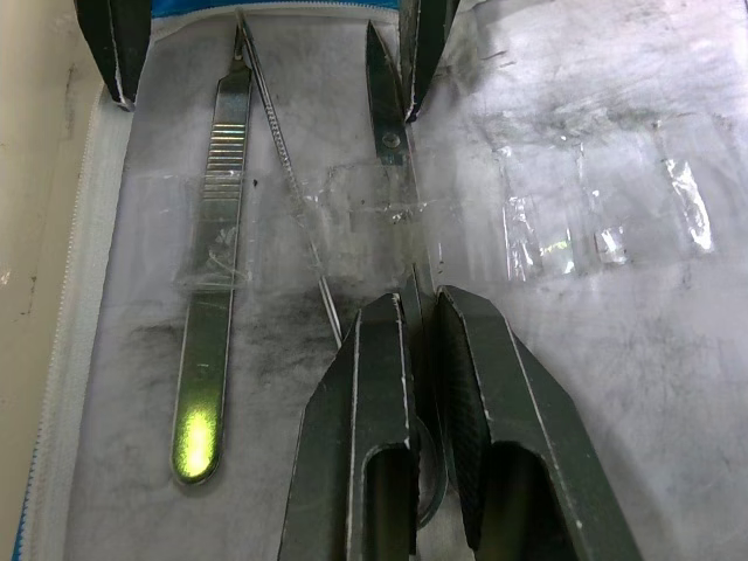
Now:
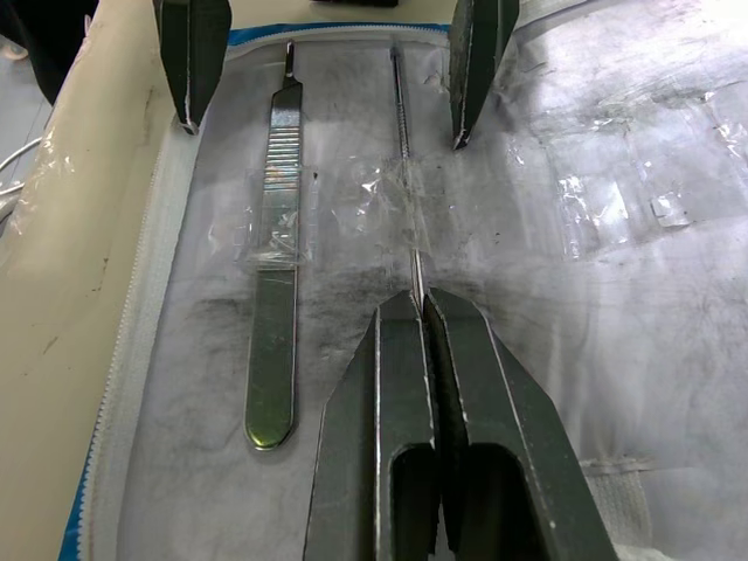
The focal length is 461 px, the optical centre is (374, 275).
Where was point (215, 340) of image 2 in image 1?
[153, 372]
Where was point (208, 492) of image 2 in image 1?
[151, 529]
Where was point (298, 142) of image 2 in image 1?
[242, 142]
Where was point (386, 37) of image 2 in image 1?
[334, 13]
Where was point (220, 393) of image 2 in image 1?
[160, 428]
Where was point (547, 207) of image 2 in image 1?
[494, 228]
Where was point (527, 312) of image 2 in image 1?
hidden
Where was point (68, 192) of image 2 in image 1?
out of view
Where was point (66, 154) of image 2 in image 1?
out of view
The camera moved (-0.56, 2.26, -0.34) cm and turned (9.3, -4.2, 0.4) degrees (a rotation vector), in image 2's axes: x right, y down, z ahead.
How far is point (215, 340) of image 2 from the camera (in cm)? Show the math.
In image 1: (153, 372)
Lens distortion: small
With the camera's turn undone = (153, 372) rotated by (-9.3, 4.2, -0.4) degrees = (185, 451)
Shift in y = 451 − 340 = 111 px
Pixels from centre = 451 − 275 = 176 px
Depth = (focal length × move down − pixels from centre × move ahead) ÷ shift = (461 × 2.26 − 176 × (-0.34)) ÷ 111 = (1041.86 − (-59.84)) ÷ 111 = 1101.7 ÷ 111 = 9.9 cm
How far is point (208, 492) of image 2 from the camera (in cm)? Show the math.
In image 1: (151, 529)
Lens distortion: small
With the camera's turn undone = (151, 529) rotated by (-9.3, 4.2, -0.4) degrees = (172, 627)
Shift in y = 627 − 492 = 135 px
Pixels from centre = 627 − 275 = 352 px
Depth = (focal length × move down − pixels from centre × move ahead) ÷ shift = (461 × 2.26 − 352 × (-0.34)) ÷ 135 = (1041.86 − (-119.68)) ÷ 135 = 1161.54 ÷ 135 = 8.6 cm
